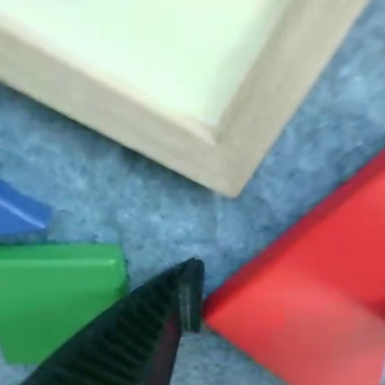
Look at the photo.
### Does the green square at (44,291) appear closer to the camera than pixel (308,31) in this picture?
nope

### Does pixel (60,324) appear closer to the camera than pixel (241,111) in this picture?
nope

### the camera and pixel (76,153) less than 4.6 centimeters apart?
nope

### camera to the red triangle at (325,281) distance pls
The camera is 10.1 centimeters from the red triangle at (325,281).

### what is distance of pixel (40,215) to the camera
Pixel (40,215) sits about 10.1 centimeters away.

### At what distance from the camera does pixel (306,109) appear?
It's 9.2 centimeters away.

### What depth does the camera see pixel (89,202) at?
Pixel (89,202) sits about 10.5 centimeters away.

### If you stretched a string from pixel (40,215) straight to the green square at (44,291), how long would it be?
Estimated: 1.9 centimeters.

